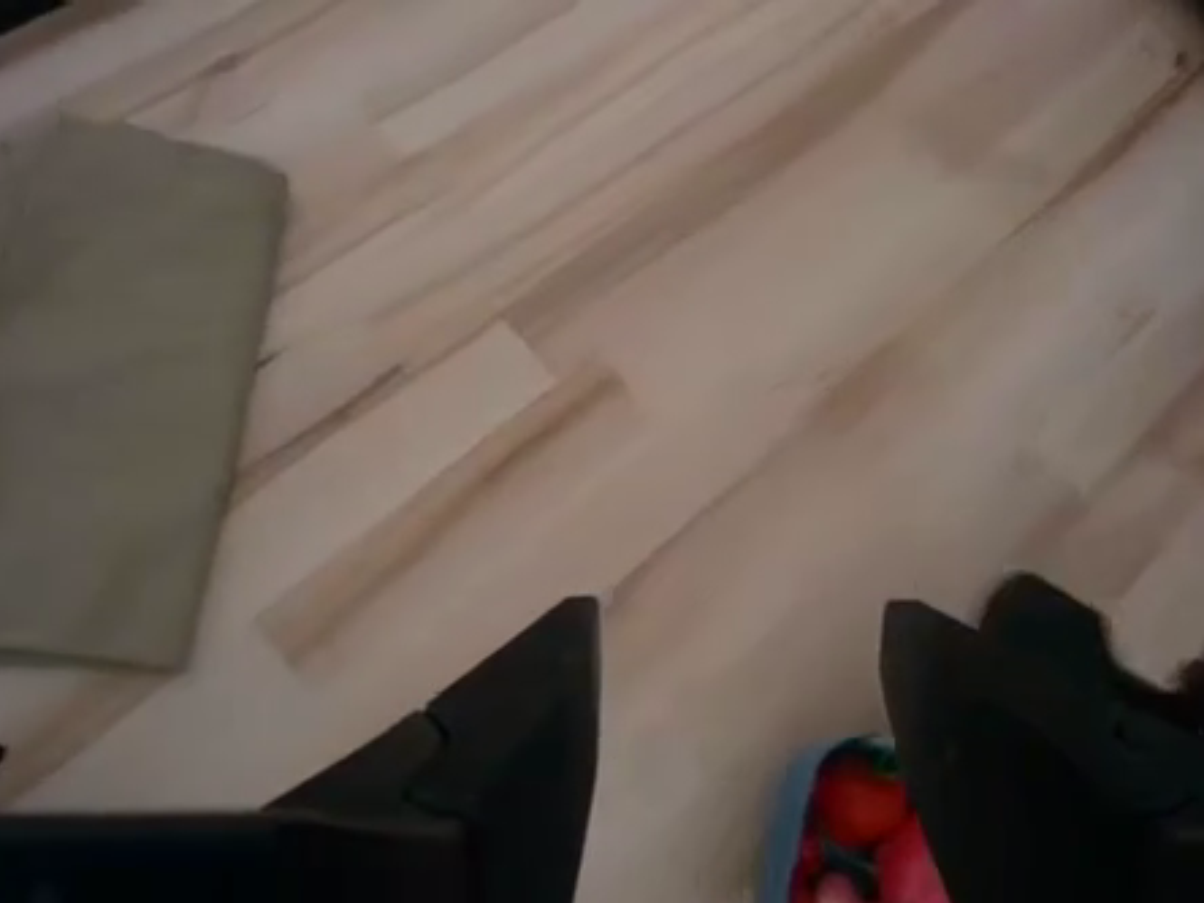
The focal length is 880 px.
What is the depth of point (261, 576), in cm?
38.1
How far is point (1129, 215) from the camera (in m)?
0.540
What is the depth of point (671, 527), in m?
0.426
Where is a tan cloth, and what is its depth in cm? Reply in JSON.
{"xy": [63, 500], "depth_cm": 36.0}
